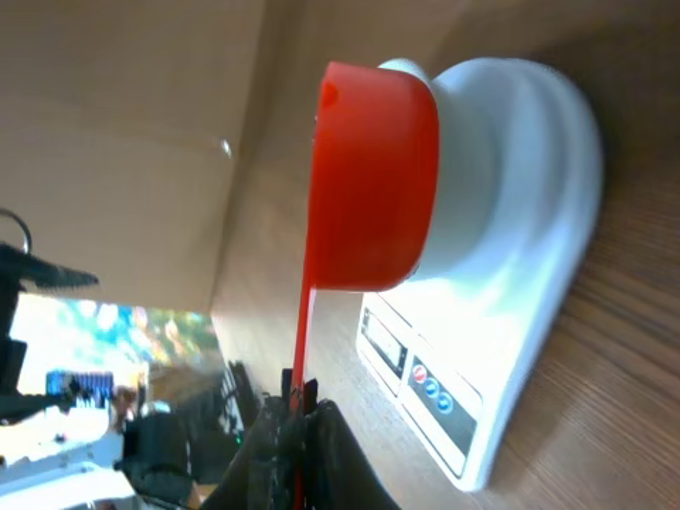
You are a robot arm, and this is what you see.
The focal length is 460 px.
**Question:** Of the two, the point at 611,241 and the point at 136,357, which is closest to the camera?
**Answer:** The point at 611,241.

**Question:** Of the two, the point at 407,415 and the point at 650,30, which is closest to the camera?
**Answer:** The point at 650,30.

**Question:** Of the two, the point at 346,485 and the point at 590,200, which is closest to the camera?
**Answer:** The point at 346,485.

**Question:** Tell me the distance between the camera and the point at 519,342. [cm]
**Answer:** Approx. 22.2 cm.

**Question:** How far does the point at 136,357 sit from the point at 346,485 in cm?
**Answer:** Approx. 305.4 cm.

